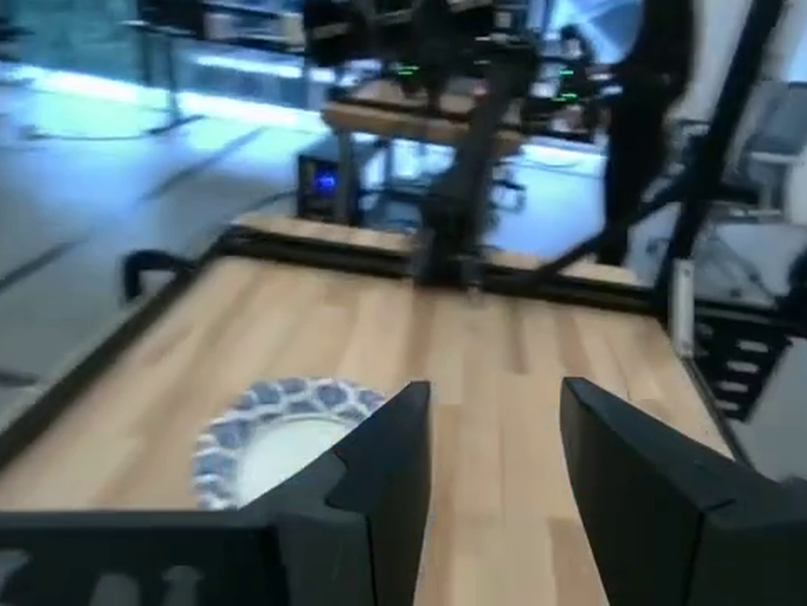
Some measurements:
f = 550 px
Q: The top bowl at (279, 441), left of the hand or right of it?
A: left
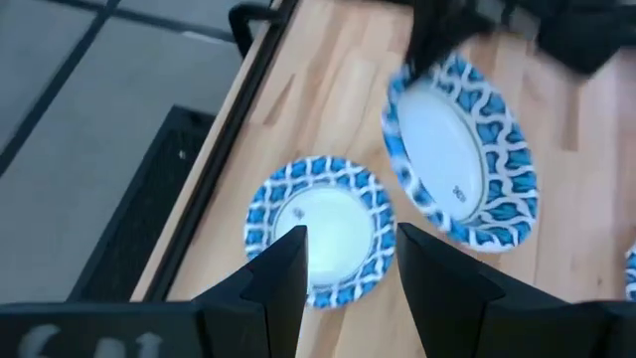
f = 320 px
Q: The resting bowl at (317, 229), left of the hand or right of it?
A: left
